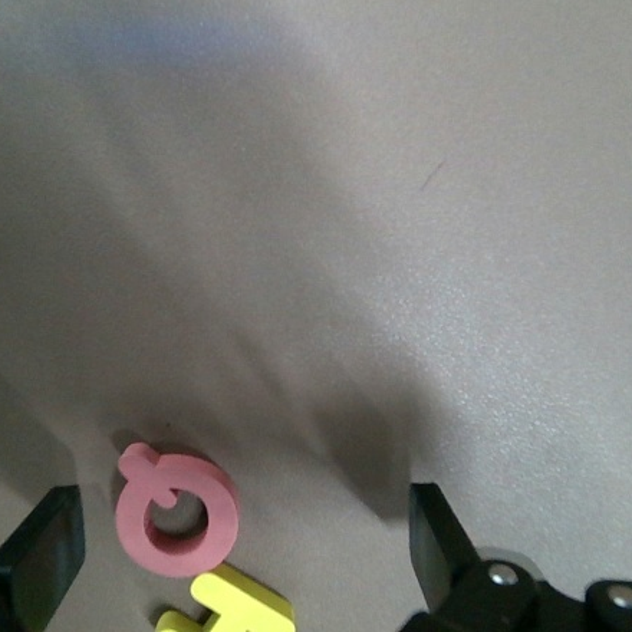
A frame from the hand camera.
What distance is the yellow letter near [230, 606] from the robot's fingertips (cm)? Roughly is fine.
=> 3 centimetres
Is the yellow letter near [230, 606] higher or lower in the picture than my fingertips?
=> lower
